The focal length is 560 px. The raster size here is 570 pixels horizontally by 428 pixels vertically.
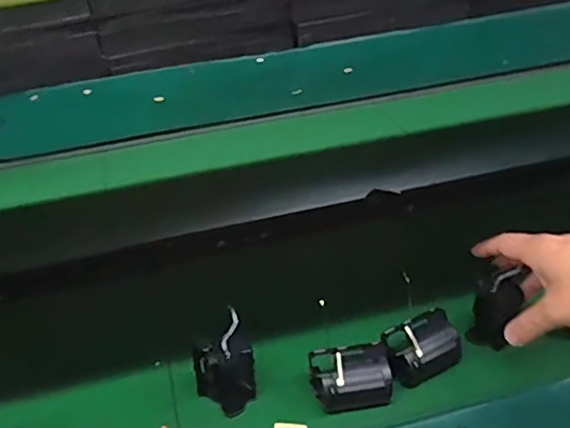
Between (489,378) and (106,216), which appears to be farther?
(106,216)

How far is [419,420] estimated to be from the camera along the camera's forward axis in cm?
49.0

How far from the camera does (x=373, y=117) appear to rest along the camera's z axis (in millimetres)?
1027

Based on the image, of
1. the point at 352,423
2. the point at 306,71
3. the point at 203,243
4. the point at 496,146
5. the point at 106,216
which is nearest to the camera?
the point at 352,423

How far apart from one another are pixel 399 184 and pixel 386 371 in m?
0.513

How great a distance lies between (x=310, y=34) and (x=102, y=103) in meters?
0.516

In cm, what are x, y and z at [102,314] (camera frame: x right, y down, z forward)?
(-24.6, 13.6, 73.9)

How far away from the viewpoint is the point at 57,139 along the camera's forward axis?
42.68 inches

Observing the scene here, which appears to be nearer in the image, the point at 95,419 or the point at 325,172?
the point at 95,419

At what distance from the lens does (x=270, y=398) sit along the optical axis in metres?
0.533

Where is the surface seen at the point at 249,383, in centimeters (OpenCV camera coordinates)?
(-3.4, 16.1, 53.0)

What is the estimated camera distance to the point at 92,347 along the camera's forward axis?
723 mm

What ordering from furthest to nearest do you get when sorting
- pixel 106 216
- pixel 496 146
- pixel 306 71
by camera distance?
1. pixel 306 71
2. pixel 496 146
3. pixel 106 216

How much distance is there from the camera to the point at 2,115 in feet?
3.592

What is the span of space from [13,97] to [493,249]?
3.321 ft

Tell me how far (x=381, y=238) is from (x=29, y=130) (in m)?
0.740

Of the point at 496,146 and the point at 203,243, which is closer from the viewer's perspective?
the point at 203,243

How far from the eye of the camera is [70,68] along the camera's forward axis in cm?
123.8

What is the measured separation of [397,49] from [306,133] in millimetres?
341

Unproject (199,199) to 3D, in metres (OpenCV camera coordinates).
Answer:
(-0.140, -0.023, 0.906)

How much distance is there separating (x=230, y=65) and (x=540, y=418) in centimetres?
98.6

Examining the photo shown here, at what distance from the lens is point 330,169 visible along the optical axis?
3.160 feet

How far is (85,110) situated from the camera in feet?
3.802
